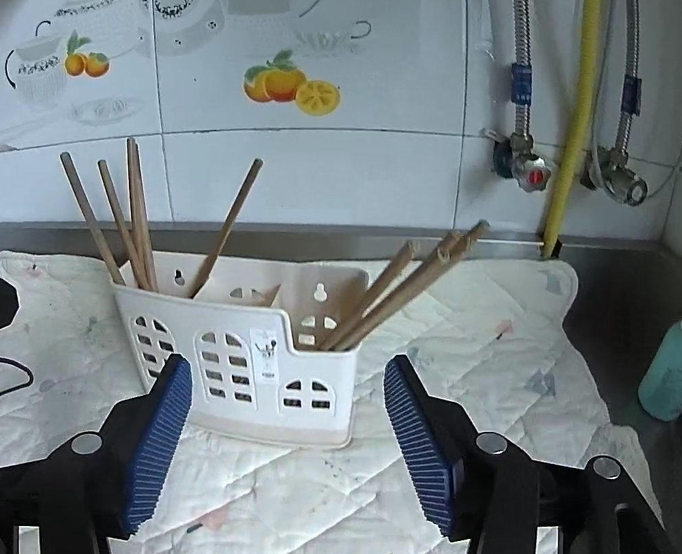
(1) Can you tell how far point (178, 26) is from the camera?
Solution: 360 millimeters
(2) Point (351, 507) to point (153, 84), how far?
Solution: 452 millimeters
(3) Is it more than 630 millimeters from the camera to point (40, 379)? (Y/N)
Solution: N
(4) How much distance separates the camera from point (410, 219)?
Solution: 466 millimeters
